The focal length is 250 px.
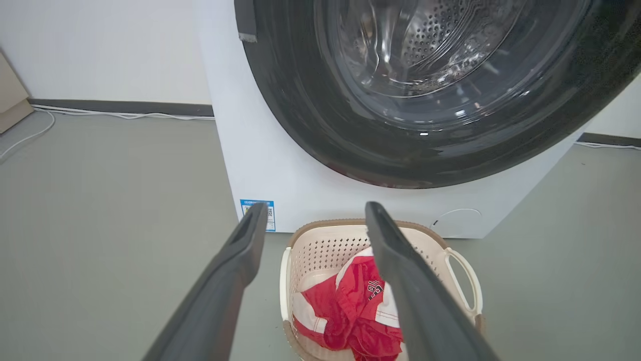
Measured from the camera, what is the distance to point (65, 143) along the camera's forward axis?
833mm

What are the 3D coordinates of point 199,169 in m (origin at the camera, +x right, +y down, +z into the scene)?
(-0.377, -0.013, 0.777)

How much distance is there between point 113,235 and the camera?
585mm

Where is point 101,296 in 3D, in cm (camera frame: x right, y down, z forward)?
(-43.9, 25.1, 47.9)

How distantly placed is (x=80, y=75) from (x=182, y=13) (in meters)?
0.507

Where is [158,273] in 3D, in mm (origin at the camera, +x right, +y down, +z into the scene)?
(-345, 216, 524)

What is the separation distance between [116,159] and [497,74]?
3.358 feet

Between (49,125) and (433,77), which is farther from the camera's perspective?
(49,125)

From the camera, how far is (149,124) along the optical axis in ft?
3.093

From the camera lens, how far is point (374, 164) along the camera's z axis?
1.274 ft

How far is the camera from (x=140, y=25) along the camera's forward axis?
0.792 metres

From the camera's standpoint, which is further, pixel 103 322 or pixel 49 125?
pixel 49 125

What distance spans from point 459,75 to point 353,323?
1.396 ft

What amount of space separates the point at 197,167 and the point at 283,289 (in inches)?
22.74

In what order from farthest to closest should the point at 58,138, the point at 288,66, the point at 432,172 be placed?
the point at 58,138 > the point at 432,172 > the point at 288,66

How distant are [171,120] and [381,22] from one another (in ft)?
3.084

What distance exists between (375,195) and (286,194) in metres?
0.175

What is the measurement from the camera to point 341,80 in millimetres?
333

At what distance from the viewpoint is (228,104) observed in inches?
13.81

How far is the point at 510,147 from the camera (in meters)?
0.358

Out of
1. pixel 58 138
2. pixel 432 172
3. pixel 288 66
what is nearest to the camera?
pixel 288 66

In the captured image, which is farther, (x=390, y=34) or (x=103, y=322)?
(x=103, y=322)

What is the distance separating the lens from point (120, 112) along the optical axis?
0.994 meters
